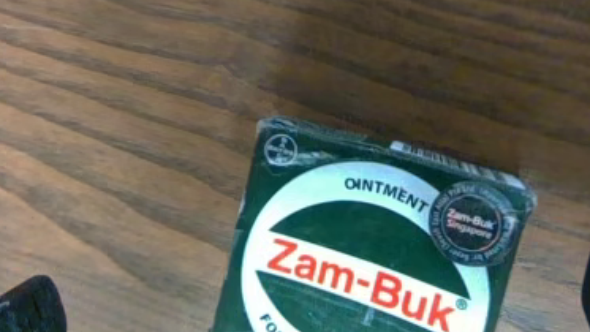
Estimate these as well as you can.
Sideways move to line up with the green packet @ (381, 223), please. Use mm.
17 millimeters right to line up with the green packet @ (381, 223).
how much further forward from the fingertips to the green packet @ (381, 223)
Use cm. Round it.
Estimated 2 centimeters.
